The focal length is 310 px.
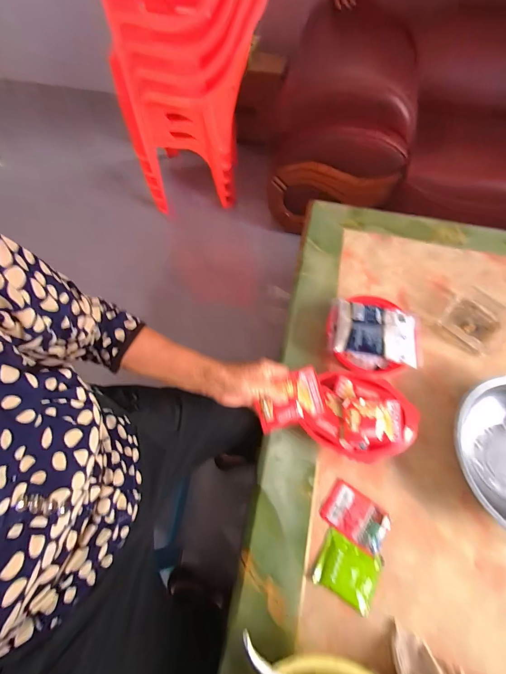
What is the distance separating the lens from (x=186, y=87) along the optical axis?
105.7cm

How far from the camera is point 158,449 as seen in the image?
1.597 ft

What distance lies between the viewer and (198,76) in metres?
1.04

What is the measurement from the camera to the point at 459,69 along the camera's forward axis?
1310 millimetres

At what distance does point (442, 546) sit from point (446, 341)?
1.232 feet

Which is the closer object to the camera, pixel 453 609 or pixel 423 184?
pixel 453 609

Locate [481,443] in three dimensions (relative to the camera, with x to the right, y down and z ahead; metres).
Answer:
(0.410, 0.190, 0.550)

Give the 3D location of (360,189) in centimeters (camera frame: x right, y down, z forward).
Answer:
(39.5, -54.3, 112.9)

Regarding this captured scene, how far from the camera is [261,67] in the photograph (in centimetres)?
149.4

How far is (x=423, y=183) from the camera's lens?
1041 millimetres

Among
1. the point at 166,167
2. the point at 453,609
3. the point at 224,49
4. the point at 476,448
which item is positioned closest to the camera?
the point at 453,609

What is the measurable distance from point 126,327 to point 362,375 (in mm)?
412

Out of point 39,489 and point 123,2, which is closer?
point 39,489

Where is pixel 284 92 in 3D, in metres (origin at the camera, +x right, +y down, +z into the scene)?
(0.152, -1.170, 1.466)

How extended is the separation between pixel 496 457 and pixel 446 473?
3.70 inches

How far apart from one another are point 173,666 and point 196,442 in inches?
11.10

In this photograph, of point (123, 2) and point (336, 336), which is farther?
point (123, 2)

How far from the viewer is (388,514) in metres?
0.51

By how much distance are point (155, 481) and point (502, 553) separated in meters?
0.56

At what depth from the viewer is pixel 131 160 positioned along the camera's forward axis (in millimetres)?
1761

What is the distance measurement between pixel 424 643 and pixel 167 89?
1525 mm

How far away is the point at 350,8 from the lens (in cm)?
129.0

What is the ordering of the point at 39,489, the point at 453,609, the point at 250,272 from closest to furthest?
the point at 39,489
the point at 453,609
the point at 250,272
